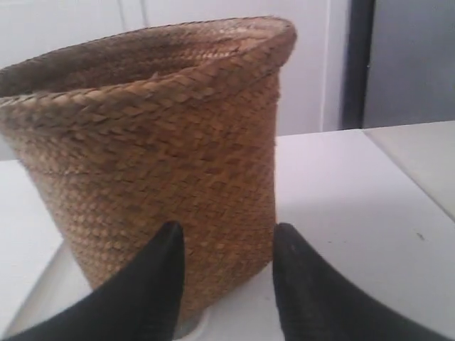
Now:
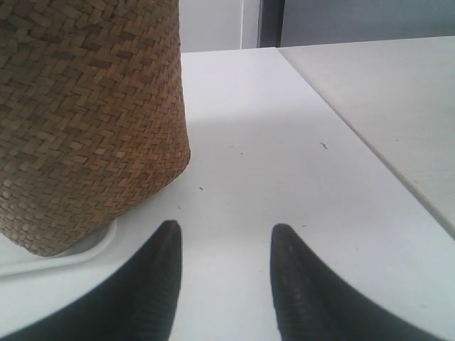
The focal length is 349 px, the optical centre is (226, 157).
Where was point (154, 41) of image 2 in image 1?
[257, 147]
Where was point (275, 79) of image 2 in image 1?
[361, 163]
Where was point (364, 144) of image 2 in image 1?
out of view
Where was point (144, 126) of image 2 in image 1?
[242, 220]
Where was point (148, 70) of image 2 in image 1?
[250, 171]
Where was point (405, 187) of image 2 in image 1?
out of view
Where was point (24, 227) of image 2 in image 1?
hidden
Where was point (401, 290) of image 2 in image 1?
out of view
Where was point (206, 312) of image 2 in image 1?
out of view
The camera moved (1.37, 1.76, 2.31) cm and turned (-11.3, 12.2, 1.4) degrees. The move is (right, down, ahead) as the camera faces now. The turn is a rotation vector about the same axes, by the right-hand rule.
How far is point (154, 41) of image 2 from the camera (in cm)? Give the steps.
Same point in image 1: (257, 147)
Lens distortion: small
With the camera's turn undone = (257, 147) rotated by (11.3, -12.2, -1.4) degrees = (181, 77)
Disparity in y = 77 - 41 = 36 px
Pixels from centre = 77 - 157 = -80 px
Depth = (focal length * move down - pixels from centre * move ahead) / disparity = (349 * 1.76 - (-80) * 2.31) / 36 = (614.24 - (-184.8)) / 36 = 799.04 / 36 = 22.2 cm
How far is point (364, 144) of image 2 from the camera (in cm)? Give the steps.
Same point in image 1: out of view, so can't triangulate
Depth by eye ≈ 42.6 cm
